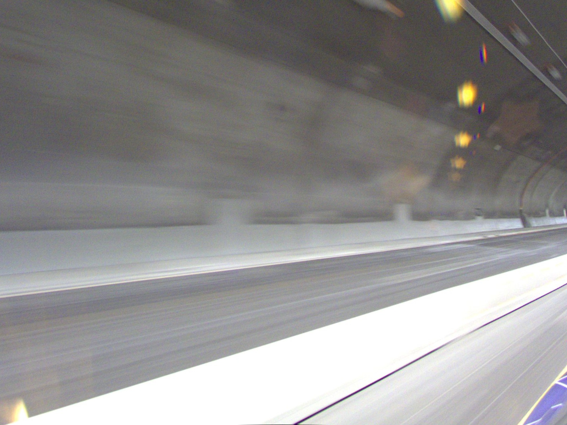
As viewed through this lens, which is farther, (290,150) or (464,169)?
(464,169)

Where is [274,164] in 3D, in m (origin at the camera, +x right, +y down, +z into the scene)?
(-0.31, -1.56, 11.86)

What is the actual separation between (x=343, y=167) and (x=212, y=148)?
5884mm

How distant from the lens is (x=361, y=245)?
13.6m

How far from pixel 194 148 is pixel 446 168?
14.9 metres

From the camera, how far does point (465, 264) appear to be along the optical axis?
9.75 m

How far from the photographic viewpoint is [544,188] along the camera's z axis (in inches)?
1330

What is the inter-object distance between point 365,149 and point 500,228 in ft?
54.2

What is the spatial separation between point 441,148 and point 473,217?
7.32 meters

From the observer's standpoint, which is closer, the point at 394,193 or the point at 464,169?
the point at 394,193

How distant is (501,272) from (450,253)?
3925 mm

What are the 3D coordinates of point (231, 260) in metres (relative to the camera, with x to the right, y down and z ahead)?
(-1.39, 1.26, 9.51)

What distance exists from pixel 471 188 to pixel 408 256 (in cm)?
1400

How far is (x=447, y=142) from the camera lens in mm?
17848

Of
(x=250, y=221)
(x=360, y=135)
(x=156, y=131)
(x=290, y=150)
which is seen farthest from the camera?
(x=360, y=135)

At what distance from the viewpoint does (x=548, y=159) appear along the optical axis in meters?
28.8

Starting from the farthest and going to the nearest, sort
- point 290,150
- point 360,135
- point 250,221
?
point 360,135, point 290,150, point 250,221

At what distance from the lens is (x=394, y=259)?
10634 millimetres

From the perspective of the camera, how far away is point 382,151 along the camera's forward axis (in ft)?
50.0

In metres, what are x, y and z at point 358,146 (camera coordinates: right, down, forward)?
(2.99, -2.57, 14.11)

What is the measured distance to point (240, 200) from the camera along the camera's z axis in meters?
11.1

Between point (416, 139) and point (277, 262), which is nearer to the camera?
point (277, 262)

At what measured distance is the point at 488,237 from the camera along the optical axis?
19.7 meters
